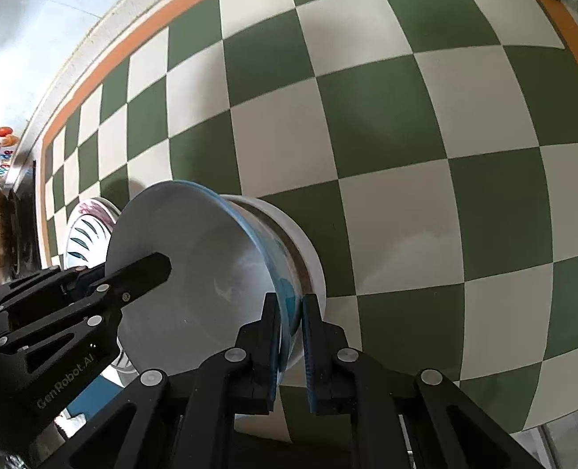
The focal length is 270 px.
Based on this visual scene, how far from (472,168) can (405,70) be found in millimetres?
79

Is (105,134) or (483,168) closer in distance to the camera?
(483,168)

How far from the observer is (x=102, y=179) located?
290 mm

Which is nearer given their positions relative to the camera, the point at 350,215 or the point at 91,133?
the point at 350,215

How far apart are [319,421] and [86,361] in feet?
0.67

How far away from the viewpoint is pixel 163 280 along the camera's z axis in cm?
15.0

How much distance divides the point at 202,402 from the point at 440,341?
0.17 m

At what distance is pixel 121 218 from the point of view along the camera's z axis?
0.412 ft

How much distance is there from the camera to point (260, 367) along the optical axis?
7.4 centimetres

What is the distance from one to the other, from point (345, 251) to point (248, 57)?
176mm

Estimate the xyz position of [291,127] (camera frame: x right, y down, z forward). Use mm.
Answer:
(2, -76, 186)

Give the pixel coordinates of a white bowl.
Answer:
(304, 250)

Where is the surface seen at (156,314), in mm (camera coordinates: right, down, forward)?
(-83, 50, 153)

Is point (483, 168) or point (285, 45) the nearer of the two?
point (483, 168)

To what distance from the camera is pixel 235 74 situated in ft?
0.66

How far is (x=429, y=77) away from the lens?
0.14 m

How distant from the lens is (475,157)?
0.458ft

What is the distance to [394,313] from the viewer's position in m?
0.17
